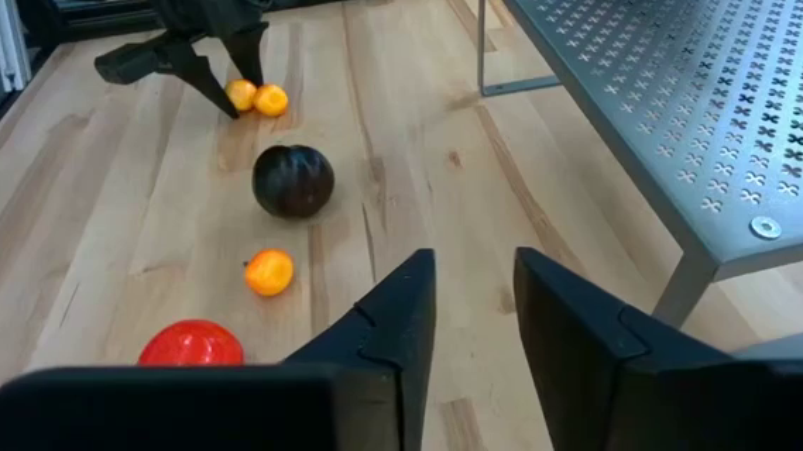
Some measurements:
In an image editor, if I drag the gripper horizontally until it overlaps the red ball, which direction, left or right, do I drag? Answer: left
In a top-bottom mirrored copy of this photo, which side shows the red ball, left or right? Answer: left
